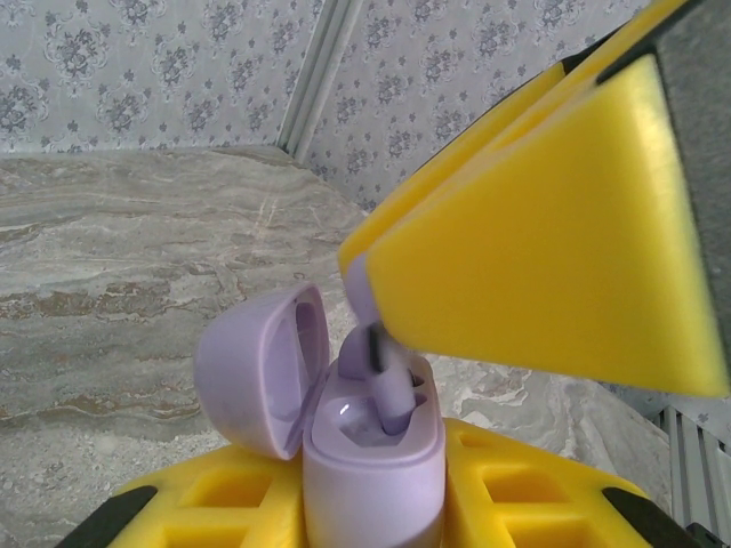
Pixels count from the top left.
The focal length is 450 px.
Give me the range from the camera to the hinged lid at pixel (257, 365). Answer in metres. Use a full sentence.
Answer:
The hinged lid at pixel (257, 365) appears at a camera distance of 0.058 m.
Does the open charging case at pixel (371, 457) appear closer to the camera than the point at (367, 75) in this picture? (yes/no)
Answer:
Yes
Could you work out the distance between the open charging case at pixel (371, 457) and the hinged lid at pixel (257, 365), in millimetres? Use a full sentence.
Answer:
From the open charging case at pixel (371, 457) to the hinged lid at pixel (257, 365) it is 19 mm.
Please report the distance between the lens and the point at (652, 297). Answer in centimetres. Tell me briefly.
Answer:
The point at (652, 297) is at a depth of 4.4 cm.
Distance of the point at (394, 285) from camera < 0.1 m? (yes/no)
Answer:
Yes
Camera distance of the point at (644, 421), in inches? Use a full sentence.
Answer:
The distance from the camera to the point at (644, 421) is 21.8 in.
